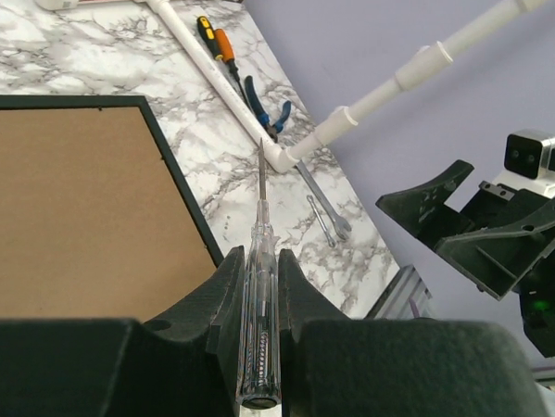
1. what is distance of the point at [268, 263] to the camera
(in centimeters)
13.3 centimeters
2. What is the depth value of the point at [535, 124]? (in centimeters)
62.8 centimeters
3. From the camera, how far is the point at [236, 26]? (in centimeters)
77.7 centimeters
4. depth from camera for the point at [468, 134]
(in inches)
27.2 inches
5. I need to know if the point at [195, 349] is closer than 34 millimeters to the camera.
nope
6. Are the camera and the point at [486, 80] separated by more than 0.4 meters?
yep
